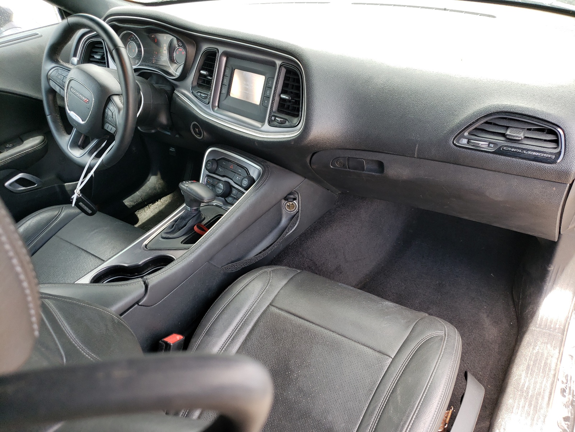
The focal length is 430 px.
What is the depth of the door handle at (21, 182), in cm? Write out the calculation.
Edge pixels: (6, 188), (39, 178)
Actual size: about 10.9 cm
Size in pixels = sqrt((39 - 6)^2 + (188 - 178)^2) = 34 px
Distance = focal length * actual size / size in pixels = 430 * 10.9 / 34 = 137.9 cm
